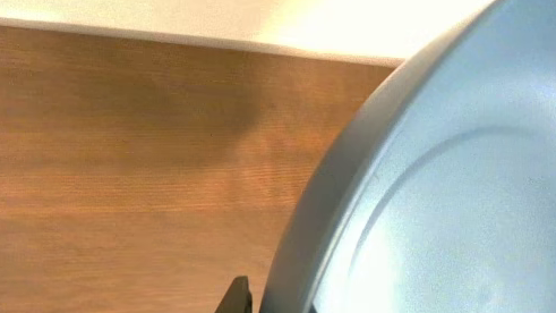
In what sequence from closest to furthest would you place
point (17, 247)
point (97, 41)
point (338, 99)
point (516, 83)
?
point (516, 83) < point (17, 247) < point (97, 41) < point (338, 99)

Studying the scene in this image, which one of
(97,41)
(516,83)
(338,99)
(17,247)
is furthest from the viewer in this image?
(338,99)

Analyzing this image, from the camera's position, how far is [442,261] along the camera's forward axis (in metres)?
0.126

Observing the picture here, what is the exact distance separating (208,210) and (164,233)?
3.8cm

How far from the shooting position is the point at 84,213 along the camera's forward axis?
25.9cm

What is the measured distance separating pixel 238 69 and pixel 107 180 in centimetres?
14.4

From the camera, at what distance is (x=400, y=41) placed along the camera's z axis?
352 millimetres

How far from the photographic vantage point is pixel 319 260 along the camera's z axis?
0.066 m

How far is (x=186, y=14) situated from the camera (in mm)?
284

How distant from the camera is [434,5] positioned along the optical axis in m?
0.301

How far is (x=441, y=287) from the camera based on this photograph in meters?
0.128

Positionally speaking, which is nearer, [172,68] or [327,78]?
[172,68]

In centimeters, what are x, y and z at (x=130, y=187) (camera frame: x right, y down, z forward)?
(-11.2, 2.4, 27.3)

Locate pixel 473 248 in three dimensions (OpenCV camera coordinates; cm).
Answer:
(6.8, 3.2, 13.1)

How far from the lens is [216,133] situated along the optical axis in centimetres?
30.6

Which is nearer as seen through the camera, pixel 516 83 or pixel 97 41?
pixel 516 83

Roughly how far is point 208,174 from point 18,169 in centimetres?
13.6

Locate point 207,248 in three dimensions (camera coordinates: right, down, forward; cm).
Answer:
(-5.5, 7.3, 28.6)

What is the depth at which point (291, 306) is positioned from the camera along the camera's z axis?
64mm

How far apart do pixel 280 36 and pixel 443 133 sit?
23.9 cm

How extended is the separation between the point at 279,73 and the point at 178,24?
0.320 ft

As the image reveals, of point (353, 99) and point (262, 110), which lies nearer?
point (262, 110)

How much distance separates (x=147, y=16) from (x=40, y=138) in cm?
12.2
